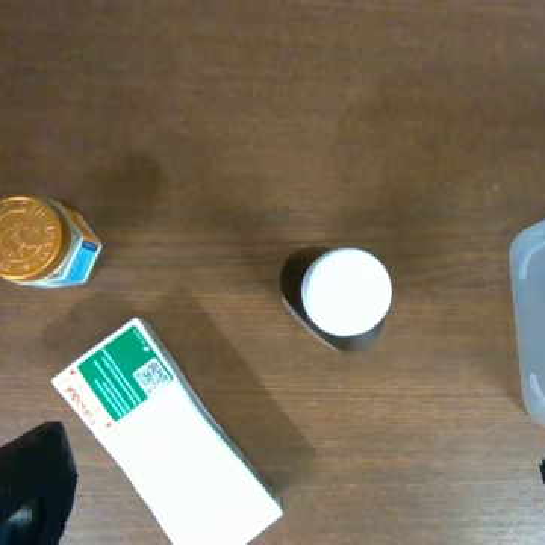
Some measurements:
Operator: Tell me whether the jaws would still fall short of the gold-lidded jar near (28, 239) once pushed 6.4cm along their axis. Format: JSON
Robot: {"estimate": true}
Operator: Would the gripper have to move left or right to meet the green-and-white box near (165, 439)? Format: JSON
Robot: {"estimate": "left"}
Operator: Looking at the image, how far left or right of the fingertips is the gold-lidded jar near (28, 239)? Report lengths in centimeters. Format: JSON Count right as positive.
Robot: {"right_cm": -12.9}
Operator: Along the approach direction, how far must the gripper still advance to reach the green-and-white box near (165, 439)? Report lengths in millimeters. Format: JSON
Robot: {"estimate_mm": 105}
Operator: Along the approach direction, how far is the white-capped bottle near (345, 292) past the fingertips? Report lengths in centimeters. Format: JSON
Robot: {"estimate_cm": 7.4}
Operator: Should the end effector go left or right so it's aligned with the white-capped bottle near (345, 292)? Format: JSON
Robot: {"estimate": "right"}
